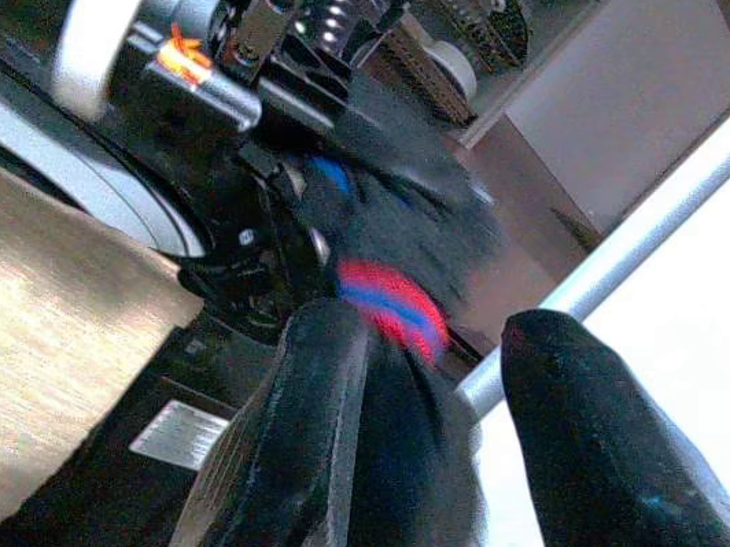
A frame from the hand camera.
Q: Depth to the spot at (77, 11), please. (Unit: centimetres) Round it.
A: 13
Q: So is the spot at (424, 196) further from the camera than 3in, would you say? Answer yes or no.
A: yes
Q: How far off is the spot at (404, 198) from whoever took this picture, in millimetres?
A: 171
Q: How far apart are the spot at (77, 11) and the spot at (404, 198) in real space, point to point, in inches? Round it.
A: 4
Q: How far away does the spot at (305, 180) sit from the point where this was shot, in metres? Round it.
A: 0.17
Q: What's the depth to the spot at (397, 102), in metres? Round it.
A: 0.18
